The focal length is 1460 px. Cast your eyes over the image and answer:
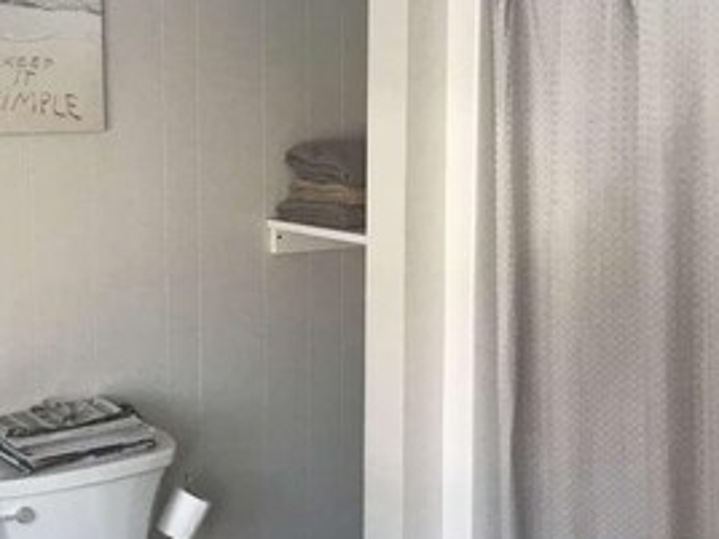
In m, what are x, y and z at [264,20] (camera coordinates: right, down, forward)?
(-0.21, -0.55, 3.21)

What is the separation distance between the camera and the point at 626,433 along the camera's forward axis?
7.99 ft

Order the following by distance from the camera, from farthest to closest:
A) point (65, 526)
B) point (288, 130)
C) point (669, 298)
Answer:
1. point (288, 130)
2. point (65, 526)
3. point (669, 298)

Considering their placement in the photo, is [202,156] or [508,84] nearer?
[508,84]

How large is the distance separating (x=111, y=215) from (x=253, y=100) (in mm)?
423

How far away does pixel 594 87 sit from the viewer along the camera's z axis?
2.41 metres

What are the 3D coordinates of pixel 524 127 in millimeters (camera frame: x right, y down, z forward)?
(286, -247, 2547)

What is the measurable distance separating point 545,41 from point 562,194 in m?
0.26

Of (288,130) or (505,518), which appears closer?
(505,518)

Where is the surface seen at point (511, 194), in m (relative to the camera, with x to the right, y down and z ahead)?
(0.26, -0.13, 2.56)

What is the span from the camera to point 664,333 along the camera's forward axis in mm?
2348

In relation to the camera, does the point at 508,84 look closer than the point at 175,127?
Yes

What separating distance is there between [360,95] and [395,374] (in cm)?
94

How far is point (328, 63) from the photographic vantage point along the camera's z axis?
3.33m

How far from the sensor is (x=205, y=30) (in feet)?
10.3

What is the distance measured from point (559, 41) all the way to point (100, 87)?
101 centimetres

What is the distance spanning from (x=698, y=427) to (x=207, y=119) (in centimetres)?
132

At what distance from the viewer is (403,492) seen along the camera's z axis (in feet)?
8.82

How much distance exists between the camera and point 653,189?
2.33 meters

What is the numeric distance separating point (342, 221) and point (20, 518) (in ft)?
2.95

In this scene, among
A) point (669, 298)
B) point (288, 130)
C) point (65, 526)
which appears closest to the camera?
point (669, 298)

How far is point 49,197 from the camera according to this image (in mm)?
2947

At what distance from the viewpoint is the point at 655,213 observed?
91.6 inches
